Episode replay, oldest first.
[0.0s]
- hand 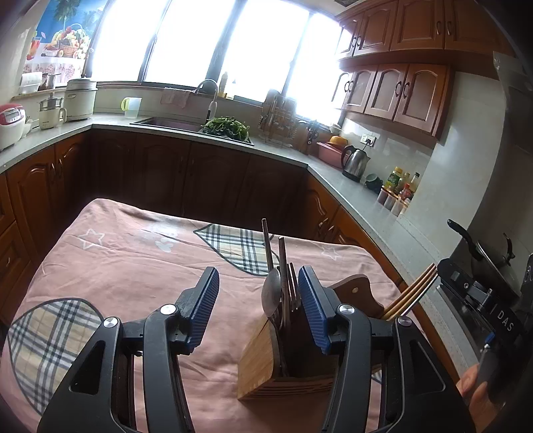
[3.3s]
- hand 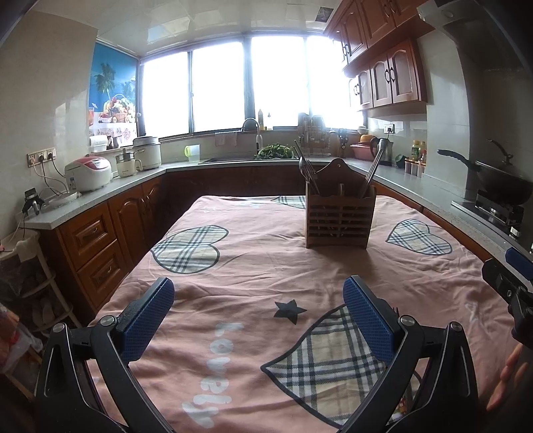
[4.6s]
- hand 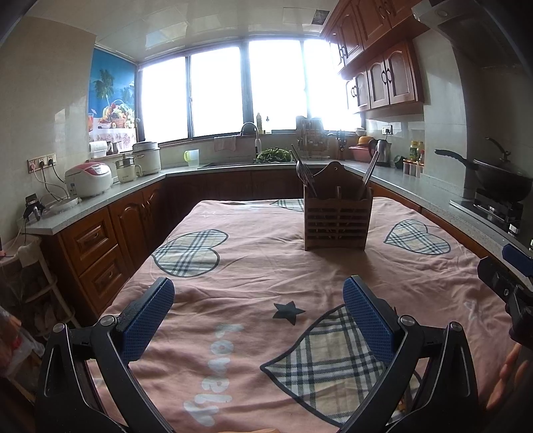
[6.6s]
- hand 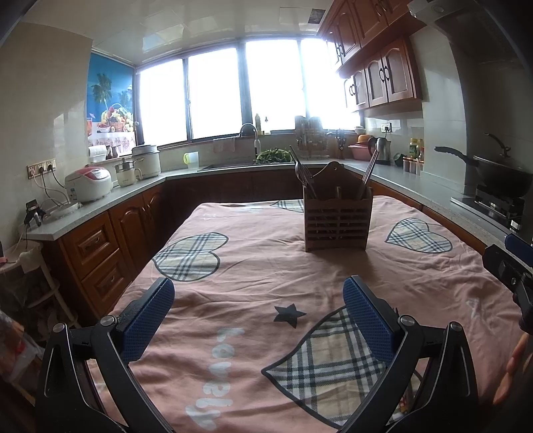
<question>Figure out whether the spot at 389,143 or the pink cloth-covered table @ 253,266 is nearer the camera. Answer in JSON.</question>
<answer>{"value": "pink cloth-covered table @ 253,266"}</answer>
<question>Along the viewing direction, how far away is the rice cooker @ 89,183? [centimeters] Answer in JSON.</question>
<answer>{"value_cm": 91.9}</answer>
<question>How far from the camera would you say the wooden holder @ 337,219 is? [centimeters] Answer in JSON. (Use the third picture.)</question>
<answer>{"value_cm": 40.5}</answer>
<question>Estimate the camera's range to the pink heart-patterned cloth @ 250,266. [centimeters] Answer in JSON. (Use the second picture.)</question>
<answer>{"value_cm": 37.2}</answer>
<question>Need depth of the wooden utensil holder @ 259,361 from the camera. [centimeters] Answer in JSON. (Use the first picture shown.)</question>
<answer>{"value_cm": 15.4}</answer>
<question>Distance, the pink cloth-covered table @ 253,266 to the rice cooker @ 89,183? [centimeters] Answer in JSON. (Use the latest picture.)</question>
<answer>{"value_cm": 116.2}</answer>
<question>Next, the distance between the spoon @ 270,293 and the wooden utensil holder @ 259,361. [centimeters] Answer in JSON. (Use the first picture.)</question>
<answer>{"value_cm": 7.8}</answer>
